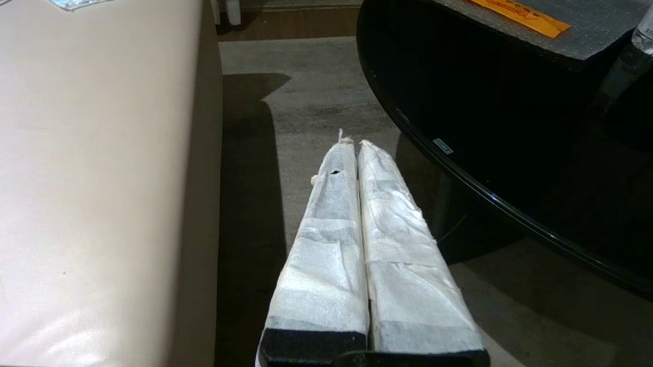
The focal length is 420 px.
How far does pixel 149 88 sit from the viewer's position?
1.653 feet

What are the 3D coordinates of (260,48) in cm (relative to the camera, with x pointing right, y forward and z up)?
(-22.6, 138.6, 45.7)

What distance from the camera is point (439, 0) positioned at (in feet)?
2.309

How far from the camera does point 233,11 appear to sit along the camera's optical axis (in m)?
1.441

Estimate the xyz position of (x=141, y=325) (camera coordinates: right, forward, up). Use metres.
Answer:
(-0.148, 0.327, -0.113)

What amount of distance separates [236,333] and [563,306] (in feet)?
2.050

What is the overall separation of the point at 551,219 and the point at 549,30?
14.76 inches

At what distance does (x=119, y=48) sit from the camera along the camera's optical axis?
1.815 feet

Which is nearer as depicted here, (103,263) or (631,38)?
(103,263)

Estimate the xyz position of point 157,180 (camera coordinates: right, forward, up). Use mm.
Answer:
(-173, 416, 3)

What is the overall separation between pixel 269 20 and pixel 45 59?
1.090 metres

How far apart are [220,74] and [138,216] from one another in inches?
21.18

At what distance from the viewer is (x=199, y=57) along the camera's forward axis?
0.600 metres

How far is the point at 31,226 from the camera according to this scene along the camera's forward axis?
14.52 inches

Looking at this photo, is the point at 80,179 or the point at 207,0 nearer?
the point at 80,179

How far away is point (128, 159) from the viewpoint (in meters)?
0.426

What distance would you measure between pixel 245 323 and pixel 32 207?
0.462m

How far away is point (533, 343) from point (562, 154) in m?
0.451

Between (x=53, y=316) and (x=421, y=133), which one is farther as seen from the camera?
(x=421, y=133)

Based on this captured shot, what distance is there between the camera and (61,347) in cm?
30.6

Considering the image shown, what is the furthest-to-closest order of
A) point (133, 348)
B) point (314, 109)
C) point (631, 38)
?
point (314, 109) → point (631, 38) → point (133, 348)

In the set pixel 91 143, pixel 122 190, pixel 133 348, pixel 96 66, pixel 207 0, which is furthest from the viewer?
pixel 207 0

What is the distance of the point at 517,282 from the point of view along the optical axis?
2.756ft
